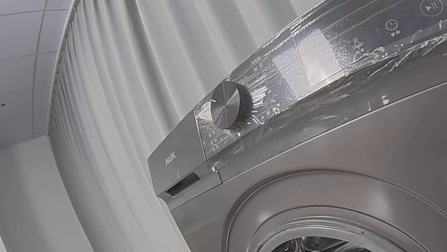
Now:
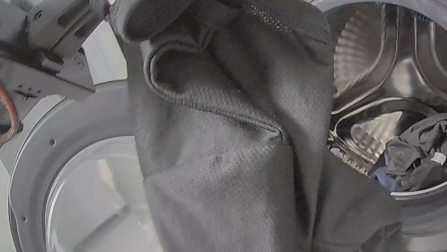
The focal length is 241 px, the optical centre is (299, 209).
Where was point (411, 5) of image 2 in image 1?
[362, 243]
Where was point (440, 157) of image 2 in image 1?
out of view
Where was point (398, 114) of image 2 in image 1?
out of view
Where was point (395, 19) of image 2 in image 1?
hidden
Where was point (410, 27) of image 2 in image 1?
hidden
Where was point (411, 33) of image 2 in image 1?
hidden
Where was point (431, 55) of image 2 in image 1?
hidden
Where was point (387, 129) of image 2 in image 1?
out of view
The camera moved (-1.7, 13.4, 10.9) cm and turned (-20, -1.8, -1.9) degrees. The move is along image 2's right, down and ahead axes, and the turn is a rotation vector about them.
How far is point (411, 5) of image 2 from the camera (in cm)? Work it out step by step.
Same point in image 1: (362, 243)
Lens distortion: too large to triangulate
Depth by eye ≈ 16.7 cm
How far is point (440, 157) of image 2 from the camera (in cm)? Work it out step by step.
Same point in image 1: out of view, so can't triangulate
Depth by eye ≈ 40.6 cm
